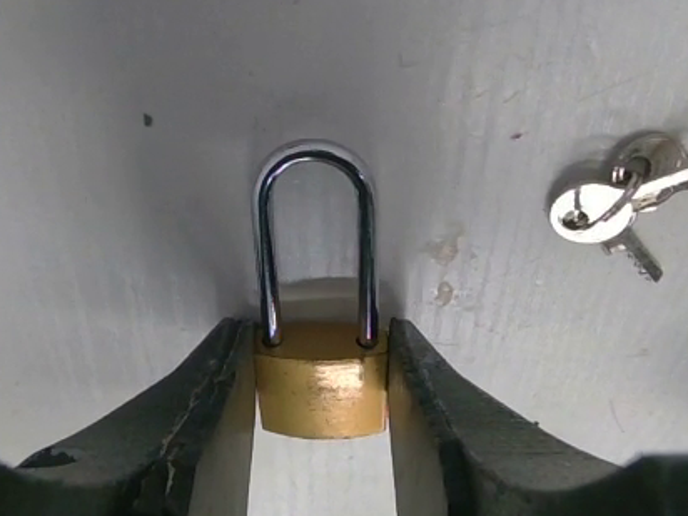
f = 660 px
If the camera's axes are x forward, y right, z up, what are the coordinates of the brass padlock relative to the camera, in cm?
(14.1, -0.1, -2.6)
